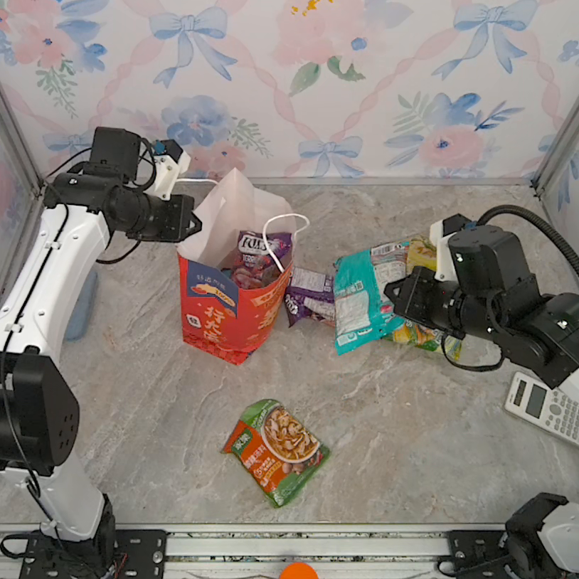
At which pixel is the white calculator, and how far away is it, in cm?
(517, 399), 89.2 cm
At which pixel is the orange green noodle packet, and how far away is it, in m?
(282, 455), 0.839 m
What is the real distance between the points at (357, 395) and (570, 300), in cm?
46.7
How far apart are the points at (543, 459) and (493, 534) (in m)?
0.157
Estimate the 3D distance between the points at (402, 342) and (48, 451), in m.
0.663
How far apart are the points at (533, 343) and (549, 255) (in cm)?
70.2
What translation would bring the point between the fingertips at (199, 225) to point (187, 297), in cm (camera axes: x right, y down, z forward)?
-1.8, 11.4, -0.7
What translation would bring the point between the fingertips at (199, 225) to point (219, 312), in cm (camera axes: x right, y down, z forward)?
3.2, 13.8, -0.4
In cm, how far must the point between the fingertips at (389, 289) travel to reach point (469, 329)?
16.8
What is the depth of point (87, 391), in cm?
91.5
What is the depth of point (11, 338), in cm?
46.9
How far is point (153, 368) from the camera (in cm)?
94.4
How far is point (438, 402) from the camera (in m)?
0.904
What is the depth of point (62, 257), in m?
0.531
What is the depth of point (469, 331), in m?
0.599
